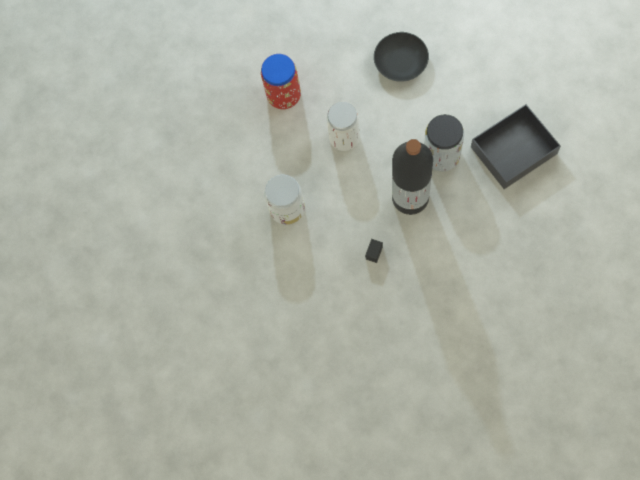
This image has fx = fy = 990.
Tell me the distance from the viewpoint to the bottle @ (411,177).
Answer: Roughly 209 centimeters from the viewpoint.
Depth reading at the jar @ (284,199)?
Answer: Approximately 222 centimeters.
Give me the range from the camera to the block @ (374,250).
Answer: The block @ (374,250) sits about 226 centimeters away.
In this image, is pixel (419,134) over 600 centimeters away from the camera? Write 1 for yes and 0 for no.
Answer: 0
